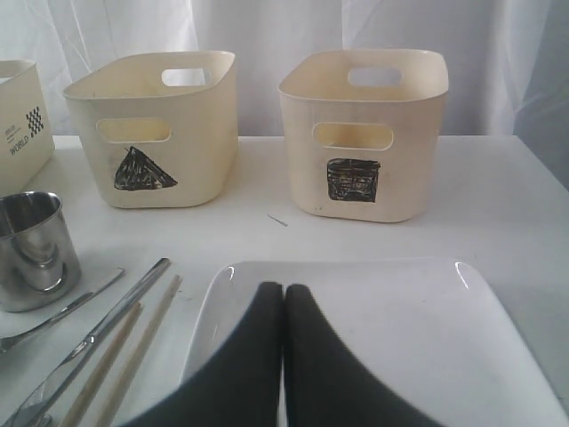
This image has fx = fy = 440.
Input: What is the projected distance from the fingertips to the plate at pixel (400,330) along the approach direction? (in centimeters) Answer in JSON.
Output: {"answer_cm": 20.3}
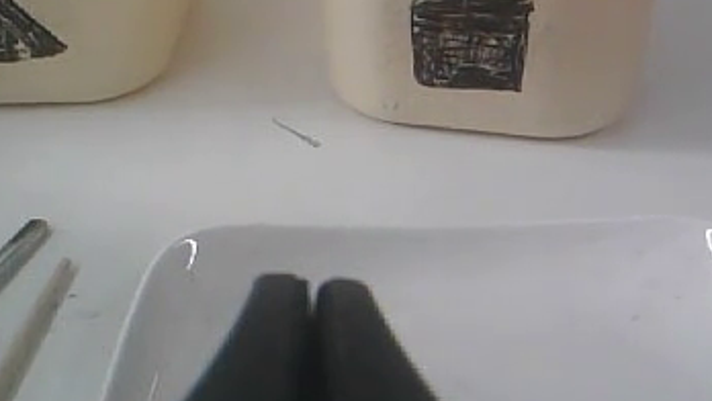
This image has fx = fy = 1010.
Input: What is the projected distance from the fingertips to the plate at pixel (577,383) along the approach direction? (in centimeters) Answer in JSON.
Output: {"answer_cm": 20.4}
